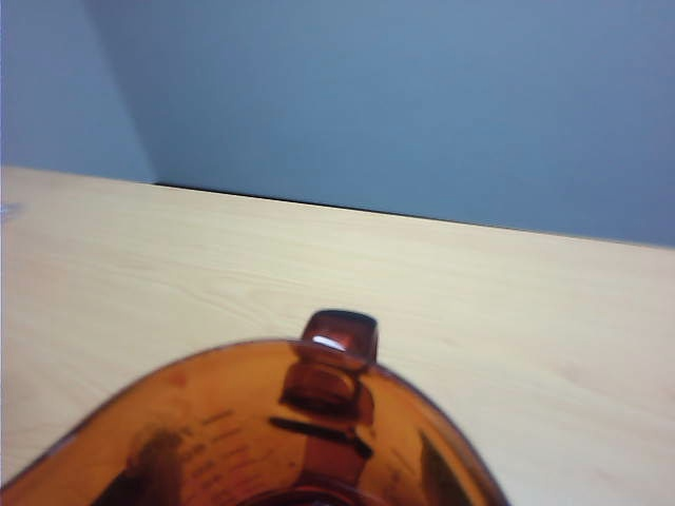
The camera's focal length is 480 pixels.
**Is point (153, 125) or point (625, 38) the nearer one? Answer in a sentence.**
Looking at point (153, 125) and point (625, 38), the camera sits closer to point (625, 38).

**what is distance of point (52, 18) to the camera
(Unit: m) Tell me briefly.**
Judging by eye, point (52, 18) is 2.04 metres from the camera.

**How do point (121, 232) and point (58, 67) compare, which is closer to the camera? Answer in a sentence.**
Of point (121, 232) and point (58, 67), nearest the camera position is point (121, 232).

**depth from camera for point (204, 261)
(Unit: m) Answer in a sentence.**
From where the picture was taken, point (204, 261) is about 0.58 metres away.

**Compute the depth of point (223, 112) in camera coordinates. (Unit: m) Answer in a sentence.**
Relative to the camera, point (223, 112) sits at a depth of 2.06 metres.

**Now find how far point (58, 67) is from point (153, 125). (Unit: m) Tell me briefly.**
The 3D distance between point (153, 125) and point (58, 67) comes to 0.44 metres.

